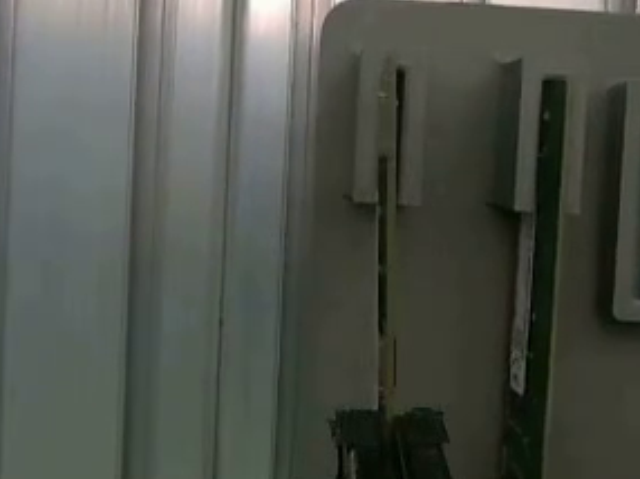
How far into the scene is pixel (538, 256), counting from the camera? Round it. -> Pixel (538, 256) sits about 20cm away.
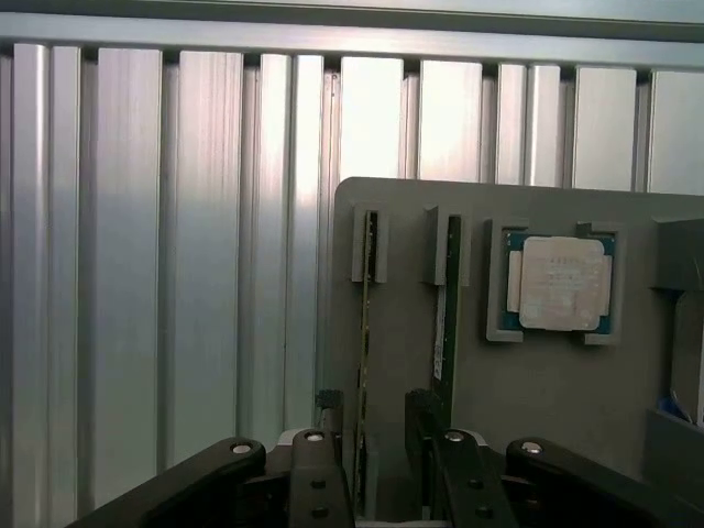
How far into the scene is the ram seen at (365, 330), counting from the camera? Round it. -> The ram seen at (365, 330) sits about 19cm away.
